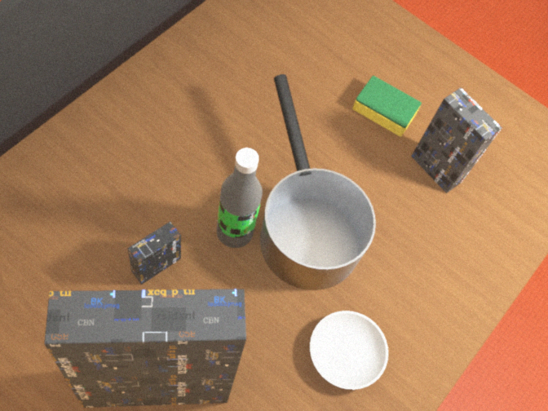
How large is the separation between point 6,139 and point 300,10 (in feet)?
1.976

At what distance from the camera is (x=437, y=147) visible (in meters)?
1.161

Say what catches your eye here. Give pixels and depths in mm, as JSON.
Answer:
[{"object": "box", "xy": [455, 139], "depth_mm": 1113}, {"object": "bowl", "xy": [349, 350], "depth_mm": 1056}, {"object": "pot", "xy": [313, 217], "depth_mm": 1153}]

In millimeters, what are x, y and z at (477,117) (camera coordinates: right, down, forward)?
(315, -137, 1074)

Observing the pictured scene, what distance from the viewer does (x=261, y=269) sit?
3.618 feet

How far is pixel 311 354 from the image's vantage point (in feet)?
3.365

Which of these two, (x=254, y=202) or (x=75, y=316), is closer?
(x=75, y=316)

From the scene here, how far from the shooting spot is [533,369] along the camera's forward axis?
1.741m

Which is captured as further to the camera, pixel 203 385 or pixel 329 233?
pixel 329 233

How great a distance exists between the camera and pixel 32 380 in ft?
3.225

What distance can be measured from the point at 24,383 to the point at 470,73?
3.156 ft

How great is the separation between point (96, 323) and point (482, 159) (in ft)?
2.641

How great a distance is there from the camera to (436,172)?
1200mm

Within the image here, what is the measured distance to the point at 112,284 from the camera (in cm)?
106.2

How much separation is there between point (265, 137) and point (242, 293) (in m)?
0.522

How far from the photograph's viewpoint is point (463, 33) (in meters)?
2.234

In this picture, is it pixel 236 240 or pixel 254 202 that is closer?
pixel 254 202

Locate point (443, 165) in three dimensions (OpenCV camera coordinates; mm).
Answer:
(286, -67, 1175)
